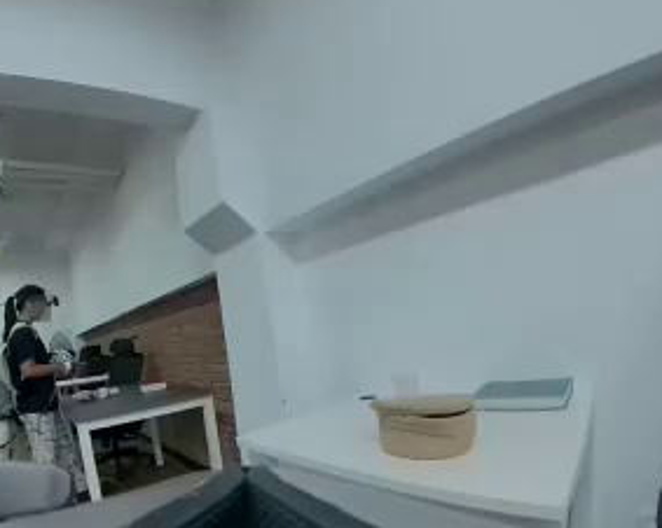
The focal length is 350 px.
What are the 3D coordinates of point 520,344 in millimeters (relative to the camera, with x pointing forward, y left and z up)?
(998, -556, -223)

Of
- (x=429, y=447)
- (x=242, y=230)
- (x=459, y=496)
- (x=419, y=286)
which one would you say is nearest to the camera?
(x=459, y=496)

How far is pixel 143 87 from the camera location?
1.37 m

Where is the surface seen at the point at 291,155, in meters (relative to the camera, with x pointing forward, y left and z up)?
(1.410, 0.151, 0.443)

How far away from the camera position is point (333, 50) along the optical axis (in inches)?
49.41

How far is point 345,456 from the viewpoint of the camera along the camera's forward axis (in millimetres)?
710

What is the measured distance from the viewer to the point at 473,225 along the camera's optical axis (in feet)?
3.62

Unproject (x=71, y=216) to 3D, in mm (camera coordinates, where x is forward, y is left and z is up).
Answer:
(4495, 3955, 830)

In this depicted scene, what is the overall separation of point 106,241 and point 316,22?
3.62m

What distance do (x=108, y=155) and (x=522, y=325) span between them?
13.045 feet

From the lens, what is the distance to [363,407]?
3.693ft

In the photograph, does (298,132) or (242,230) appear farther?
(242,230)

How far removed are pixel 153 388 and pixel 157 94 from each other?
181.6cm

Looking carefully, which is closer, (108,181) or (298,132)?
(298,132)

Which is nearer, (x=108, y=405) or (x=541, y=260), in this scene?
(x=541, y=260)

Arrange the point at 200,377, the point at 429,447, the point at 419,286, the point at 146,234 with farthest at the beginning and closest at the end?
the point at 146,234
the point at 200,377
the point at 419,286
the point at 429,447

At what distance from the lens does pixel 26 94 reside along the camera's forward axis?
1075 millimetres

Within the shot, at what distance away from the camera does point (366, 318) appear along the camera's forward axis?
1.36 meters

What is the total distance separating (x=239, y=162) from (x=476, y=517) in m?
1.52

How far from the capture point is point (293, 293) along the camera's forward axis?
1.57 metres

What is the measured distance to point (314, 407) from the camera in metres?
1.49

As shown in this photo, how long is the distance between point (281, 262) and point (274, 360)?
0.44m

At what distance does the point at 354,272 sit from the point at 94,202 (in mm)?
4482
